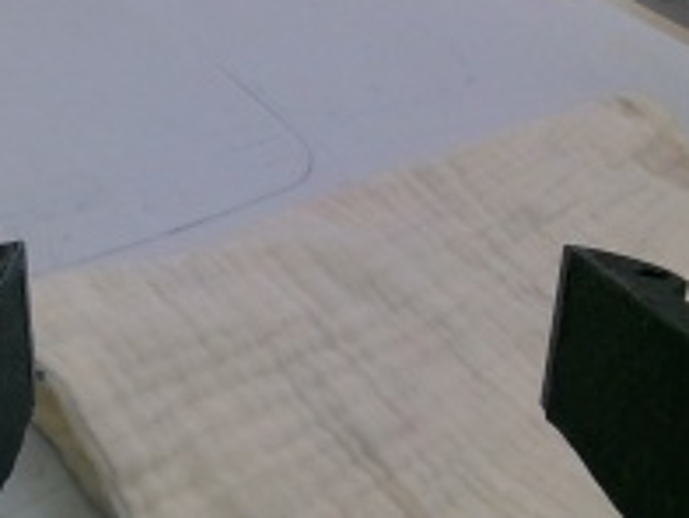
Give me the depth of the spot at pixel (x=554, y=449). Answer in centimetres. I'd say 21 centimetres.
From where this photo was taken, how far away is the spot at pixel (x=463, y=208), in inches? Roughly 10 inches.
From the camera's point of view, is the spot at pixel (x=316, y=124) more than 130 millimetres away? Yes
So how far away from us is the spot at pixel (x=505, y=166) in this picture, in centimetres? Maybe 29 centimetres.
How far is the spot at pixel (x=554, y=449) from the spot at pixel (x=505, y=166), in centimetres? ~12 centimetres
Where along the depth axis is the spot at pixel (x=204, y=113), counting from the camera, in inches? Depth: 11 inches.
